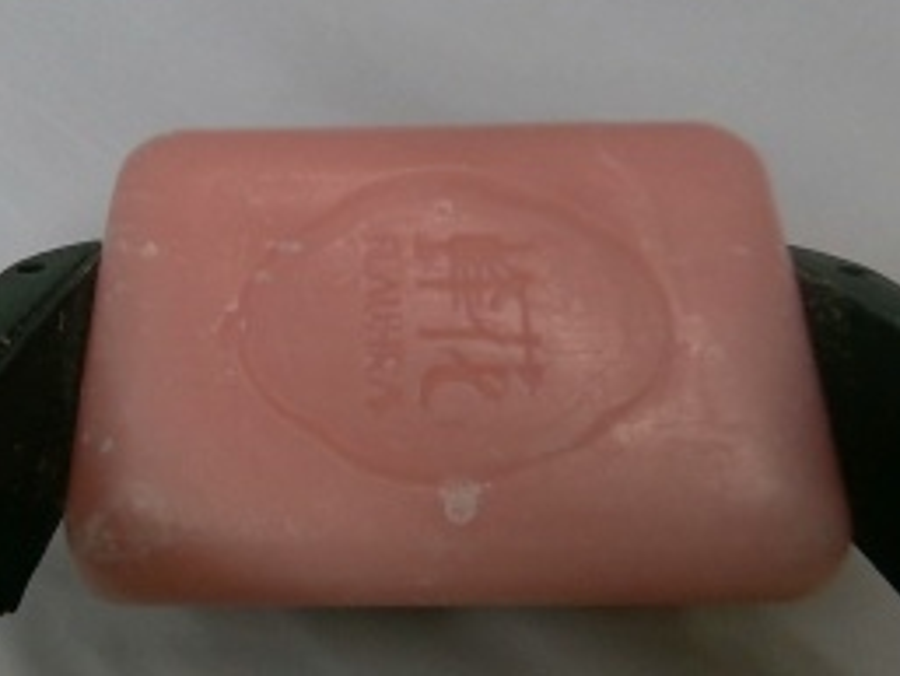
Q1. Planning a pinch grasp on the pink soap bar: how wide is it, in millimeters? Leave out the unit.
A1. 46

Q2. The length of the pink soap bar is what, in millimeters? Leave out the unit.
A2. 71

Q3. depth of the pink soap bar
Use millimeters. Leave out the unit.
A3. 71

